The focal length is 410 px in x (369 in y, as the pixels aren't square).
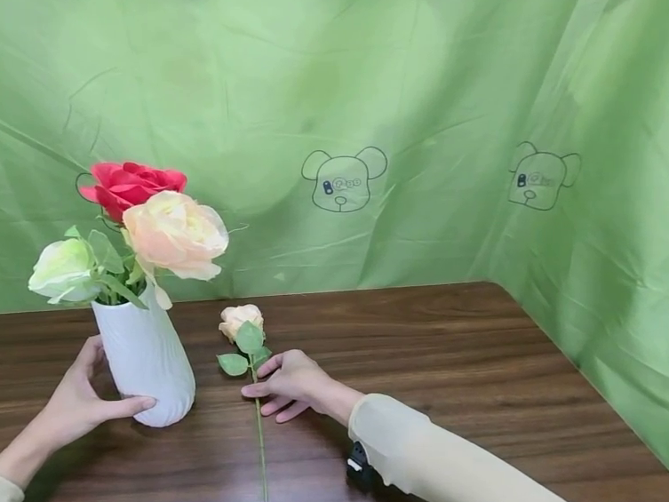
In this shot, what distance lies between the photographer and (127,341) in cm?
38.2

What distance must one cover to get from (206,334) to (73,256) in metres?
0.37

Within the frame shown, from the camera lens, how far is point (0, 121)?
445 mm

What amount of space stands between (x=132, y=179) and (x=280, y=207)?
0.31 m

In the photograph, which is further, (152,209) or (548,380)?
(548,380)

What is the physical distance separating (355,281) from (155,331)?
1.367 feet

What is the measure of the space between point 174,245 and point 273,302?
0.46 m

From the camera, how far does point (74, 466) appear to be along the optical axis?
445 mm

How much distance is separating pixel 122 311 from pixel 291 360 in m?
0.24

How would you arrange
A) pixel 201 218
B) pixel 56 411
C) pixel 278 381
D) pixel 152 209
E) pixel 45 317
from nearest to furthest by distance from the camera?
pixel 152 209 < pixel 201 218 < pixel 56 411 < pixel 278 381 < pixel 45 317

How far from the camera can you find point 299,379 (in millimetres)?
501

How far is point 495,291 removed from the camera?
2.641 feet

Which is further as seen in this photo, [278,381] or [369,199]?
[369,199]

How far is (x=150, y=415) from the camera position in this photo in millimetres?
454

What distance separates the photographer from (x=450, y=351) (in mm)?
661

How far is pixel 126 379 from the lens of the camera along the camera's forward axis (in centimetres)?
42.0

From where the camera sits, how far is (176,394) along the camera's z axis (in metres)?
0.46

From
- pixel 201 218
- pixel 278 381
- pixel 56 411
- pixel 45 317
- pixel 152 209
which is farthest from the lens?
pixel 45 317

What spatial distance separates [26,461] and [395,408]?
38.1 centimetres

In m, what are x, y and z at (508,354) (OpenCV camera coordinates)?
(0.260, 0.175, 0.675)

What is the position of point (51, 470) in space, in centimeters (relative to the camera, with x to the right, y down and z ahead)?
(-33.5, 29.1, 43.7)

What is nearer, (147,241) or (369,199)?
(147,241)

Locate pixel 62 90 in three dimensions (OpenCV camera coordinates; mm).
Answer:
(-312, -207, 438)
